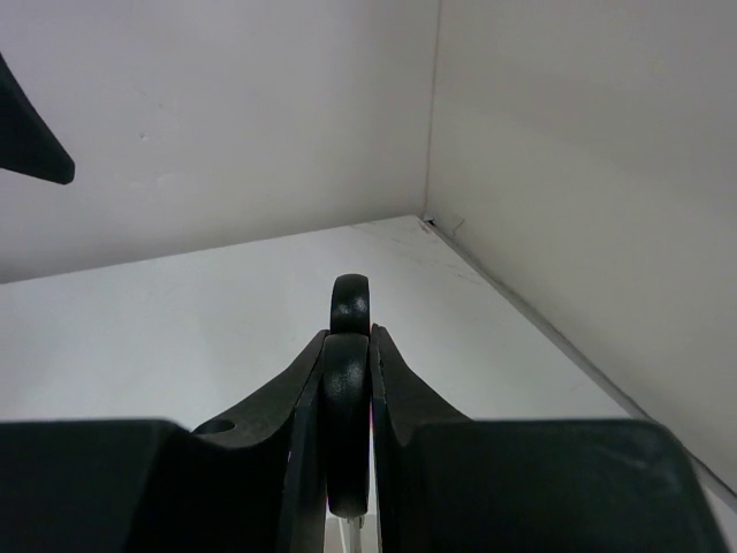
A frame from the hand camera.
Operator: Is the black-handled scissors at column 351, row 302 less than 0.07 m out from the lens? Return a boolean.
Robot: False
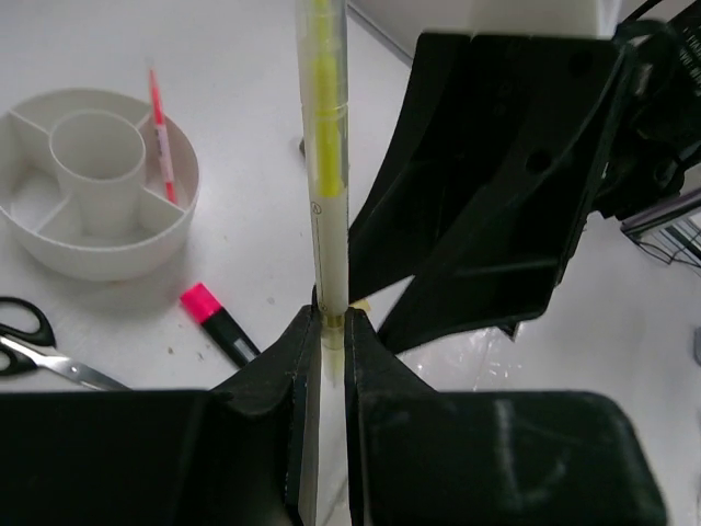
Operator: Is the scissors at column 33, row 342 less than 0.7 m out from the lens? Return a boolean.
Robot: True
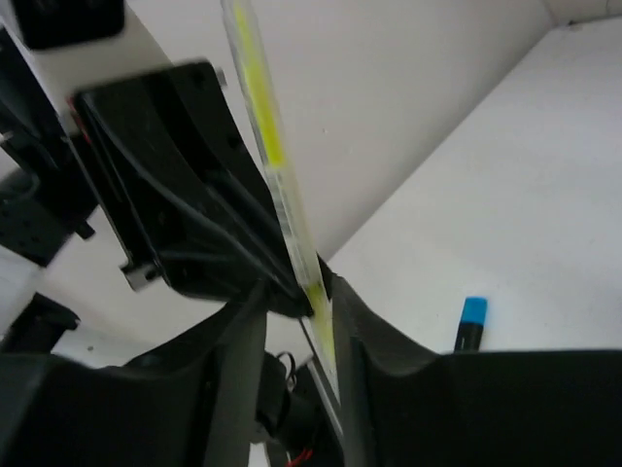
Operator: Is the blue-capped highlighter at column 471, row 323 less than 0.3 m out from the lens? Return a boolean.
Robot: False
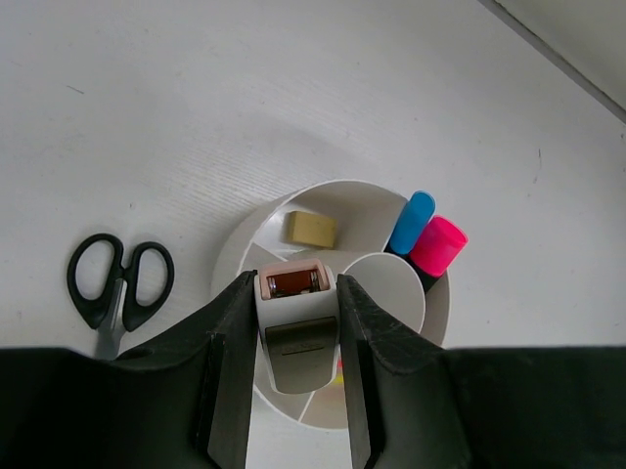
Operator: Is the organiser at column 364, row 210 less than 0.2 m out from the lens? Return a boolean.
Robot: False
